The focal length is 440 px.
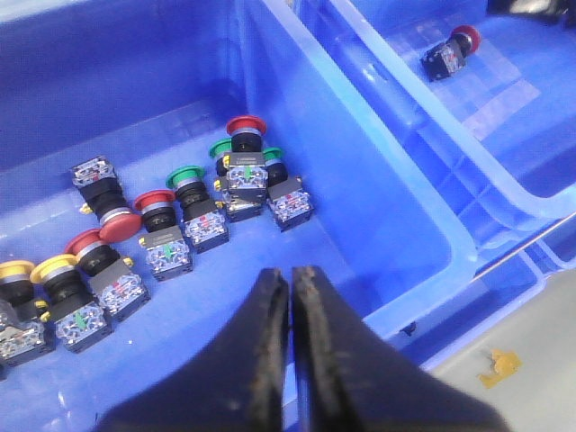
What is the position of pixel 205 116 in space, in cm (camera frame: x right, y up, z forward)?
(-9.2, 8.8, 48.7)

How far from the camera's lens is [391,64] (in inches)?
12.91

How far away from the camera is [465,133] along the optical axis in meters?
0.302

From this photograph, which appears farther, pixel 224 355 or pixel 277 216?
pixel 277 216

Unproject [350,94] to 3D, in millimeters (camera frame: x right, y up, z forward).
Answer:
(43, 71, 309)

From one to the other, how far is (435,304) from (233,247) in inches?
8.69

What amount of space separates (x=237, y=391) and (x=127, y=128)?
0.444 meters

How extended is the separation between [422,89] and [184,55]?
23.3 centimetres

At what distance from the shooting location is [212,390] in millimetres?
67

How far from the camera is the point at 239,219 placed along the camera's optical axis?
0.428 m

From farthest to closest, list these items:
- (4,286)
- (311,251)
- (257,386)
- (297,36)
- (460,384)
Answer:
(460,384)
(311,251)
(4,286)
(297,36)
(257,386)

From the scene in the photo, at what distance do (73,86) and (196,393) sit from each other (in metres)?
0.388

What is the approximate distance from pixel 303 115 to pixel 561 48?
44.9 centimetres

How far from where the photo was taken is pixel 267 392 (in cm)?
7.5

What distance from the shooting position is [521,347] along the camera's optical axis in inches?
46.74

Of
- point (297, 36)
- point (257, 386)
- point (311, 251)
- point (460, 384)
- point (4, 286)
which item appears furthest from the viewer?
point (460, 384)

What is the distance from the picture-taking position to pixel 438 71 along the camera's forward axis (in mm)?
535

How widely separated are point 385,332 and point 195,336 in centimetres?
20.3

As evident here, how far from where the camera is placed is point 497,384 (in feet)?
3.747

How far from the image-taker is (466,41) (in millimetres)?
546

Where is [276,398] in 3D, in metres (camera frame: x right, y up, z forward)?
(-0.002, -0.039, 0.086)

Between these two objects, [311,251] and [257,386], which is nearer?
[257,386]

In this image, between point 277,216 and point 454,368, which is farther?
point 454,368
